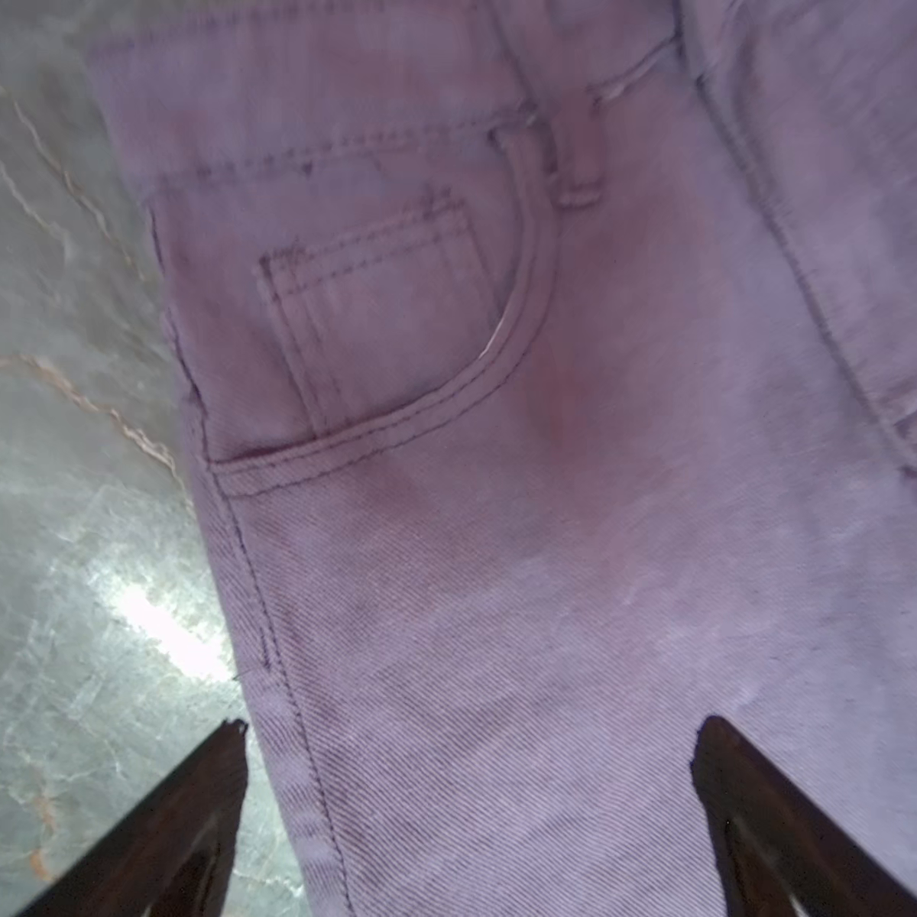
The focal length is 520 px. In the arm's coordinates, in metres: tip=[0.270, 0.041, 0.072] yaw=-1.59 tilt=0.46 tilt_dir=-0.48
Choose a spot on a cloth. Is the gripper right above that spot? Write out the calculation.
Cloth: at (688, 338)
Where the gripper would land: (428, 621)
Offset right in the image: about 0.079 m
Offset up in the image: about 0.079 m
Image right, in the arm's axes = (cos(yaw), sin(yaw)) = (cos(-1.59), sin(-1.59)) = (-0.019, -1.000)
Image up, in the arm's axes = (-sin(yaw), cos(yaw)) = (1.000, -0.019)
Move = offset right * image right + offset up * image up = 0.079 * (-0.019, -1.000) + 0.079 * (1.000, -0.019) = (0.077, -0.081) m
Goal = tip + move = (0.270, 0.041) + (0.077, -0.081) = (0.347, -0.040) m
Distance to move = sqrt(0.077^2 + (-0.081)^2) = 0.112 m
Lined up (within 0.02 m)? 0.112 >= 0.02, so no
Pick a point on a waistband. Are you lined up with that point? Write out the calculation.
Waistband: at (250, 90)
Where the gripper would land: (428, 621)
Offset right in the image: about -0.046 m
Offset up in the image: about 0.137 m
Image right, in the arm's axes = (cos(yaw), sin(yaw)) = (cos(-1.59), sin(-1.59)) = (-0.019, -1.000)
Image up, in the arm's axes = (-sin(yaw), cos(yaw)) = (1.000, -0.019)
Move = offset right * image right + offset up * image up = -0.046 * (-0.019, -1.000) + 0.137 * (1.000, -0.019) = (0.138, 0.043) m
Goal = tip + move = (0.270, 0.041) + (0.138, 0.043) = (0.408, 0.084) m
Distance to move = sqrt(0.138^2 + 0.043^2) = 0.145 m
Lined up (within 0.02 m)? 0.145 >= 0.02, so no
